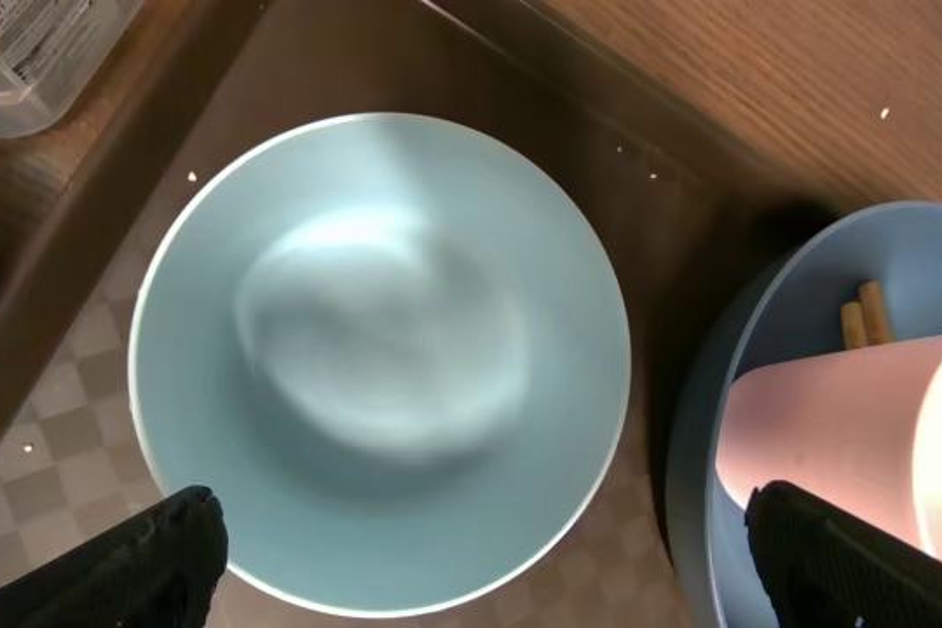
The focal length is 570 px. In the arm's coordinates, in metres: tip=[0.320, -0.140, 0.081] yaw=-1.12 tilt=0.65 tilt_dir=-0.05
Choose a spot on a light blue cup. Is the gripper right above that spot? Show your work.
Light blue cup: at (379, 351)
Going straight down, the gripper lands at: (384, 449)
Offset right in the picture ≈ -0.002 m
Offset up in the picture ≈ 0.030 m
Picture right, in the arm's axes = (cos(yaw), sin(yaw)) = (cos(-1.12), sin(-1.12)) = (0.436, -0.900)
Picture up, in the arm's axes = (-sin(yaw), cos(yaw)) = (0.900, 0.436)
Move = offset right * picture right + offset up * picture up = -0.002 * (0.436, -0.900) + 0.030 * (0.900, 0.436) = (0.026, 0.015) m
New position = tip + move = (0.320, -0.140) + (0.026, 0.015) = (0.346, -0.125) m
Length of the move = sqrt(0.026^2 + 0.015^2) = 0.030 m
Lined up (within 0.02 m)? 0.030 >= 0.02, so no
